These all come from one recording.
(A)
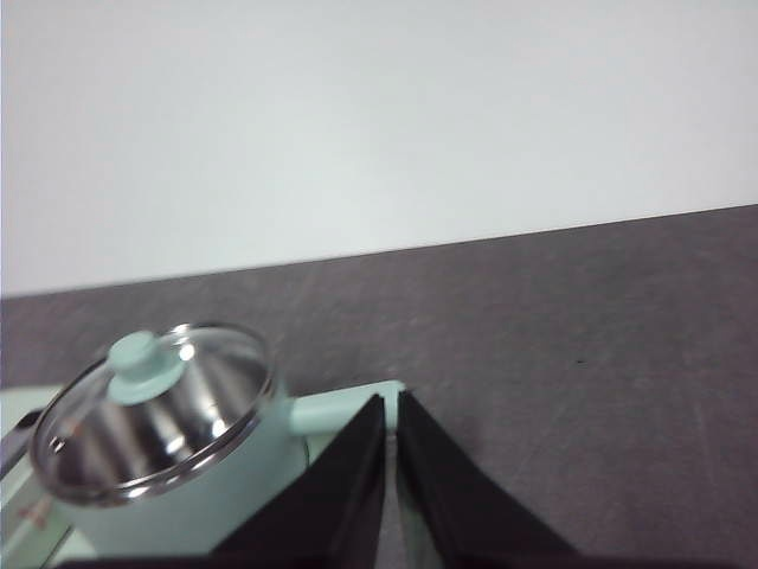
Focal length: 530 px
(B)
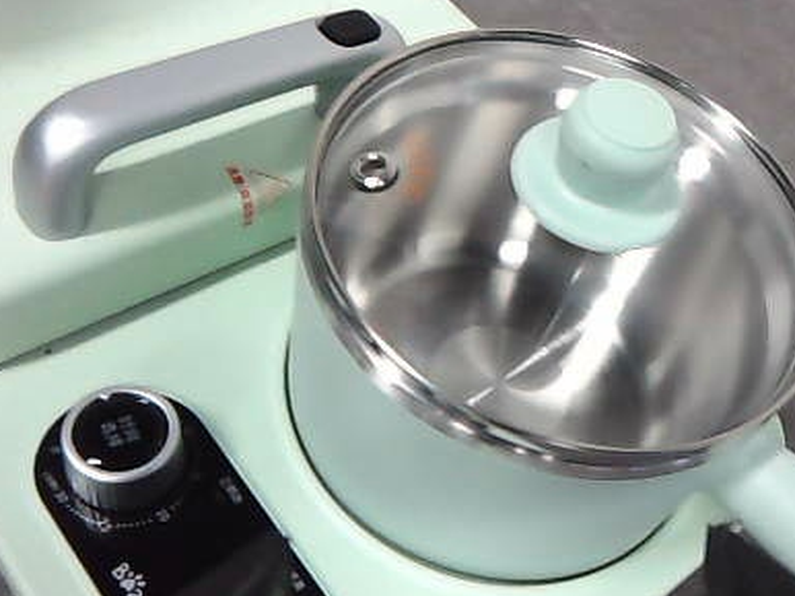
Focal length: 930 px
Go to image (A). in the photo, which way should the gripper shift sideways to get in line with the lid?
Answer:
left
